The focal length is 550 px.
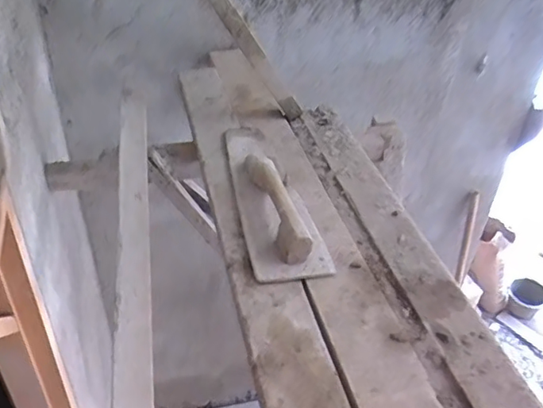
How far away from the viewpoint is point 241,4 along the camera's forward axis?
1748 mm

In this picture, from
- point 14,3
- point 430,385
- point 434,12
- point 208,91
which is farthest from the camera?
point 434,12

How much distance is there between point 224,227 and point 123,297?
0.908 feet

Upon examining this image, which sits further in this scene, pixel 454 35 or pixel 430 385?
pixel 454 35

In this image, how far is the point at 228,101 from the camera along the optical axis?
1.436 m

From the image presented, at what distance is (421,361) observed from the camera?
0.790m

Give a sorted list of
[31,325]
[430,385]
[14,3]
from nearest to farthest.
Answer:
1. [430,385]
2. [31,325]
3. [14,3]

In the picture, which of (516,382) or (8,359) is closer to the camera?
(516,382)

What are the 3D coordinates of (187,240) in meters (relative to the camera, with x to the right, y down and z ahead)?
(-0.366, 0.158, 2.403)

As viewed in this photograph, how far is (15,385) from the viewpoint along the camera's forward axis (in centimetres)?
109.7

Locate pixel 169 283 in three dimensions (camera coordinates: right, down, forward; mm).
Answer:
(-480, 376, 2581)

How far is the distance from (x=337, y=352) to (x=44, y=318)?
574 millimetres

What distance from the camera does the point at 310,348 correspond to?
2.635 ft

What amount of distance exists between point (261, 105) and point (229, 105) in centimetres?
8.6

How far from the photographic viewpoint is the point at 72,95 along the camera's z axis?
1.732 meters

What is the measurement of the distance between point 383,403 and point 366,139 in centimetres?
82.5

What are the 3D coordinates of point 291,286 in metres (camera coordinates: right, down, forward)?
(0.033, 0.136, 0.901)

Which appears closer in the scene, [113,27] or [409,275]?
[409,275]

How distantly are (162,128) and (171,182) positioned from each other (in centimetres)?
55.2

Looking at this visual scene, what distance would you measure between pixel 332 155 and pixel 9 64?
0.692 m

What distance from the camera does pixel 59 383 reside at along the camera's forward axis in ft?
3.614

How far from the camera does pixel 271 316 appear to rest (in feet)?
2.724

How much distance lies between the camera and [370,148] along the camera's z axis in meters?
1.418
